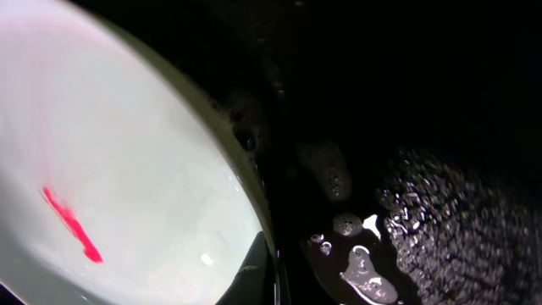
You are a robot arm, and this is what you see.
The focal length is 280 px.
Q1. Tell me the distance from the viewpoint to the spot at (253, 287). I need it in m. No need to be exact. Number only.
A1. 0.06

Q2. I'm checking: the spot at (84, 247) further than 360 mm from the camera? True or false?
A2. False.

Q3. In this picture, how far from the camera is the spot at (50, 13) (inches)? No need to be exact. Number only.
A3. 4

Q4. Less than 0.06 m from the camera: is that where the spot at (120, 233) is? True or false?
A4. False.

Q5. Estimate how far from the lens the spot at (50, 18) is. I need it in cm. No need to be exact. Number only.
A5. 9

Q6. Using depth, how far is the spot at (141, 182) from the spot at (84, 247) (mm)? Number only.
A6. 76

